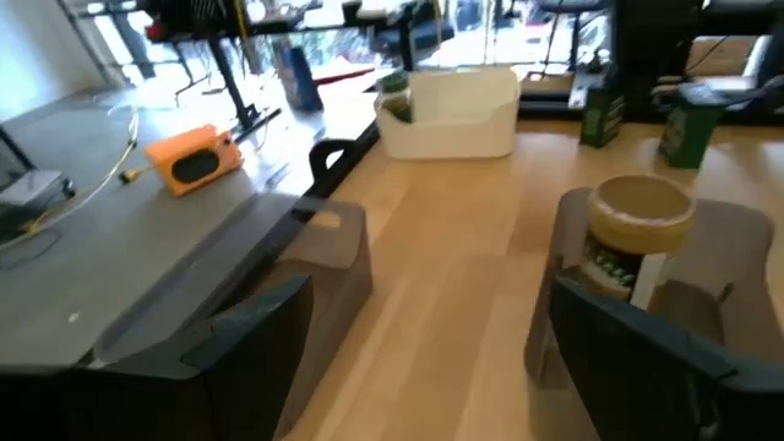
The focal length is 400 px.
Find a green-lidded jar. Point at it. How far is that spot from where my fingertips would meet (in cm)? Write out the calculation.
Where the fingertips would meet: pixel (432, 294), depth ≈ 11.0 cm
Green-lidded jar: pixel (396, 92), depth ≈ 52.3 cm
Forward = object depth - fingertip depth = 52.3 - 11.0 = 41.3 cm
Right of the fingertips ≈ -0.9 cm
Down from the fingertips ≈ -19.3 cm
Distance = sqrt(forward^2 + right^2 + down^2) = sqrt(41.3^2 + (-0.9)^2 + (-19.3)^2) = 45.6 cm
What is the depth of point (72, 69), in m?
3.870
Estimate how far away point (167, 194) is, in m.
2.373
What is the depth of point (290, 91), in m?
3.015
